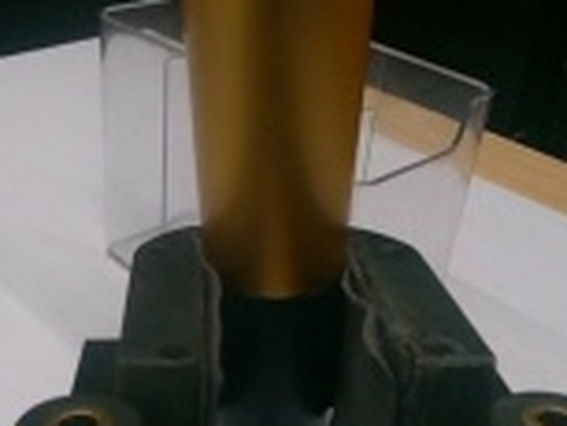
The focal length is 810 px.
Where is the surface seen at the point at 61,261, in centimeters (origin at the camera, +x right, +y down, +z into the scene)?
(-9.2, 2.0, 32.5)

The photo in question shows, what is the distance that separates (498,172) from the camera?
483 mm

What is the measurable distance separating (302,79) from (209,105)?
10 millimetres

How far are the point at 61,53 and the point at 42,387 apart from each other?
1.068 ft

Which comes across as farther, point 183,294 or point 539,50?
point 539,50

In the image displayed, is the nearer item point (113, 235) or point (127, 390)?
point (127, 390)

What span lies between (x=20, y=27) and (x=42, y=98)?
634mm

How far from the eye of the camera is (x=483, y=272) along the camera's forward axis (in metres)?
0.352

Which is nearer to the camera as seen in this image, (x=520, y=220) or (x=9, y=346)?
(x=9, y=346)

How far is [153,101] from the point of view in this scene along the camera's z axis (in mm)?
274

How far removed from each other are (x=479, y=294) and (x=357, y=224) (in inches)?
5.19

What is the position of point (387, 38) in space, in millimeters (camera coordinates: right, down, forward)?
(205, -351, 1675)

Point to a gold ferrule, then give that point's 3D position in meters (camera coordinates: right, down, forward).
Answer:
(279, 61), at (-0.001, -0.015, 0.078)

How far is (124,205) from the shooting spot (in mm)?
313

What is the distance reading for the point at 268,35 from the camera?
0.252 ft

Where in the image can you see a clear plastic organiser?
[428,135]

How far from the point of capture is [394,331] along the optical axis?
0.080m

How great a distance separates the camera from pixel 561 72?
1.579m

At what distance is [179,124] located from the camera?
26.5 centimetres
